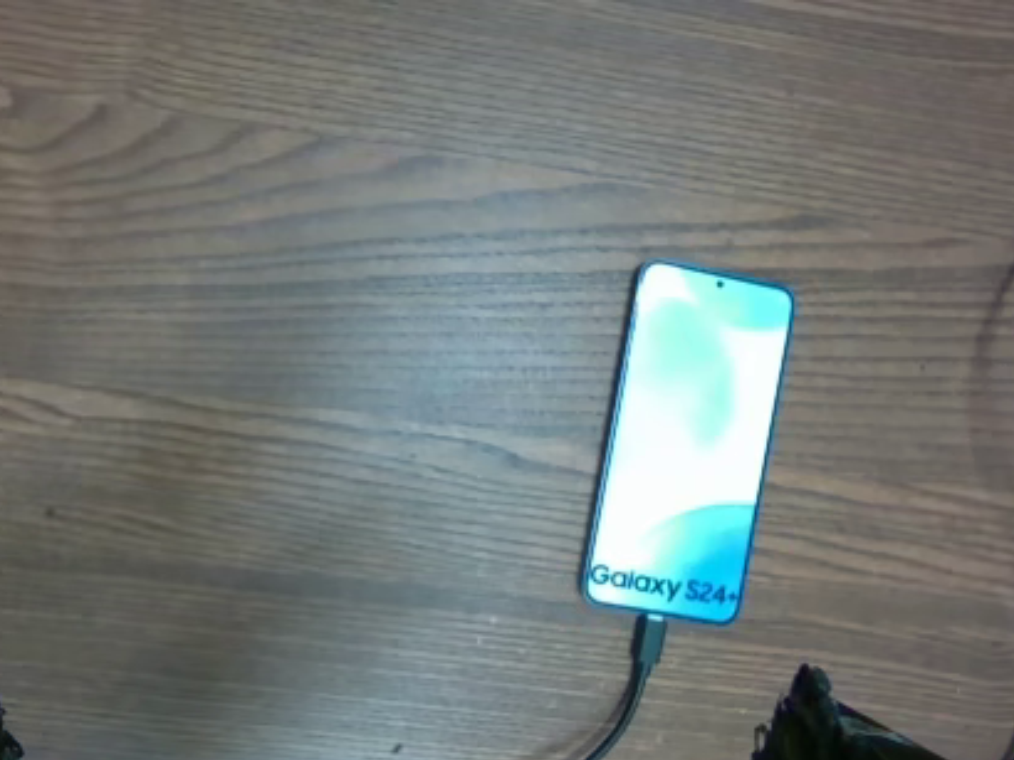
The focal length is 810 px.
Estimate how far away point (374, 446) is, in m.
0.36
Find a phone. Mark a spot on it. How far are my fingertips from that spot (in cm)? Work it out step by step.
Where the fingertips would meet: at (391, 731), depth ~ 9.5 cm
Phone: at (708, 318), depth ~ 36.4 cm
Forward = object depth - fingertip depth = 36.4 - 9.5 = 26.9 cm
Right of the fingertips ~ 14.1 cm
Down from the fingertips ~ -9.2 cm
Total distance = sqrt(forward**2 + right**2 + down**2) = sqrt(26.9**2 + 14.1**2 + (-9.2)**2) = 31.7 cm
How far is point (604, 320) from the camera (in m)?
0.37
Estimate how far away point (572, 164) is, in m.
0.36
